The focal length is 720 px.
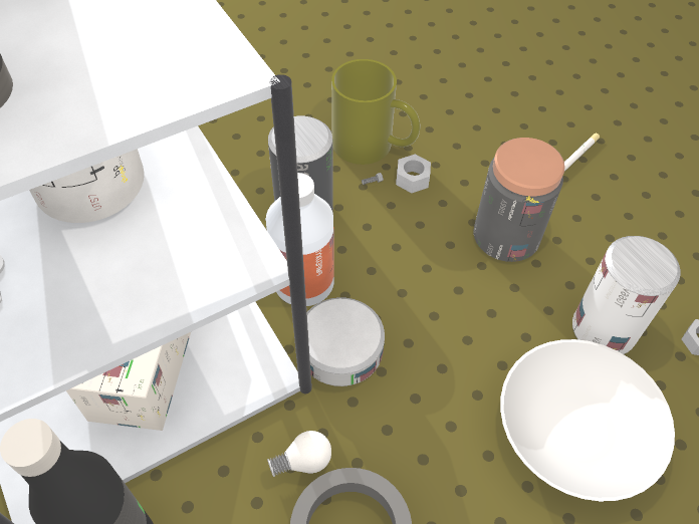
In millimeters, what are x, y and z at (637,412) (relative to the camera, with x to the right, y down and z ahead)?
(272, 142, 681)

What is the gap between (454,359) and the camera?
72.4 cm

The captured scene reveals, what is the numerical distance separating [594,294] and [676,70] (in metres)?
0.47

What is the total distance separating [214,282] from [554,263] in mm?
415

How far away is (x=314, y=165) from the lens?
725 mm

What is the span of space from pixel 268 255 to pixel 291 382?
188mm

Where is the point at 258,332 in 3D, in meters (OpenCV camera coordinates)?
(-0.092, 0.072, 0.729)

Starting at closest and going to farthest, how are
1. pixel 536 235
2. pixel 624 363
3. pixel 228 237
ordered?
1. pixel 228 237
2. pixel 624 363
3. pixel 536 235

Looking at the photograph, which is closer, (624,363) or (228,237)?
(228,237)

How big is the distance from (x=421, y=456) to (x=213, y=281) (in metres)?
0.27

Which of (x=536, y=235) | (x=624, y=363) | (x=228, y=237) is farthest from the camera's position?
(x=536, y=235)

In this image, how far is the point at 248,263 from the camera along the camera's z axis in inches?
21.64

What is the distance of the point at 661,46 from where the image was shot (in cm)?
101.4

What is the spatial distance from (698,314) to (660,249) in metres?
0.15

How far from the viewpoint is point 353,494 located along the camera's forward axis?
0.65 meters

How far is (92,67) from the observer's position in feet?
1.30

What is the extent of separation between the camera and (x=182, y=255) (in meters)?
0.55

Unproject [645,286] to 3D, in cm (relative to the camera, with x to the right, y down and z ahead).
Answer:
(25.9, 2.2, 63.1)

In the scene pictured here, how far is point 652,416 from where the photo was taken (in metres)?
0.67

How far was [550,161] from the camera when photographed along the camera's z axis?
0.71 meters

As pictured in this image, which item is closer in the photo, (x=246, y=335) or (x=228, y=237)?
(x=228, y=237)

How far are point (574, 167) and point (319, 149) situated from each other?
13.49 inches

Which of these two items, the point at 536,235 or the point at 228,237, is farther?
the point at 536,235
